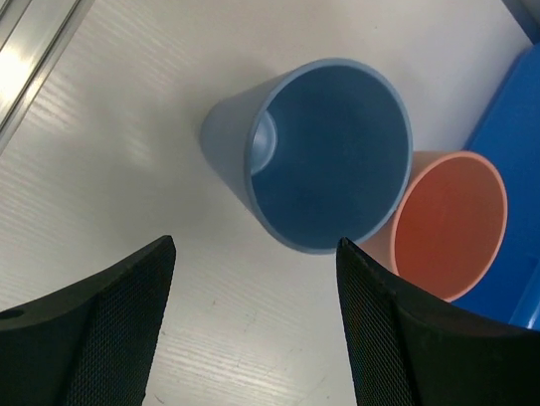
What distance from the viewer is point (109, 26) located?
0.783 feet

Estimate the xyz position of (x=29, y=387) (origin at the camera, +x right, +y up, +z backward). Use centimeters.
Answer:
(-3.9, -3.0, -6.2)

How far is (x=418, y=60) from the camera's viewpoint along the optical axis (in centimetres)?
33.6

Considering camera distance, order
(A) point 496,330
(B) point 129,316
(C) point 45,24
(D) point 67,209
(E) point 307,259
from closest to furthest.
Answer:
(A) point 496,330, (B) point 129,316, (C) point 45,24, (D) point 67,209, (E) point 307,259

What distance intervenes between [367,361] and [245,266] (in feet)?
0.713

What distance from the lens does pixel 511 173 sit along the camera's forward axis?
30.3 cm

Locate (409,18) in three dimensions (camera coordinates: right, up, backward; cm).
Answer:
(11.6, 15.4, -32.3)

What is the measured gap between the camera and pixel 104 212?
0.859 ft

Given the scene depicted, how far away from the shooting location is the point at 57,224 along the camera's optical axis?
25.2cm

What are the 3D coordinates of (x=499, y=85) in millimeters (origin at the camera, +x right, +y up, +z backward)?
(226, 116, -380)

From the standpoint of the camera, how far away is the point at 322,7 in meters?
0.291

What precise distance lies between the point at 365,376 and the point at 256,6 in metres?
0.251

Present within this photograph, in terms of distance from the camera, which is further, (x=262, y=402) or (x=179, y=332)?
(x=262, y=402)

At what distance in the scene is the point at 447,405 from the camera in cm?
6.1

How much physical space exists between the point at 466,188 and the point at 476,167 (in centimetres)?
2.4

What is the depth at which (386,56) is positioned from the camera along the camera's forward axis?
1.057 feet

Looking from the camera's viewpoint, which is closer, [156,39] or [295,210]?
[295,210]

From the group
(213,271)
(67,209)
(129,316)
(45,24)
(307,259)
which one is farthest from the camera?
(307,259)

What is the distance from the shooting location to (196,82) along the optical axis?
267mm

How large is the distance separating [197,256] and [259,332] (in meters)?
0.091

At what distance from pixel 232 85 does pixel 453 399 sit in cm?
25.2

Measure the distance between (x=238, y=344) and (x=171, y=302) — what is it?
7.2 cm

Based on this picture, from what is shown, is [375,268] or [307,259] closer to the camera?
[375,268]
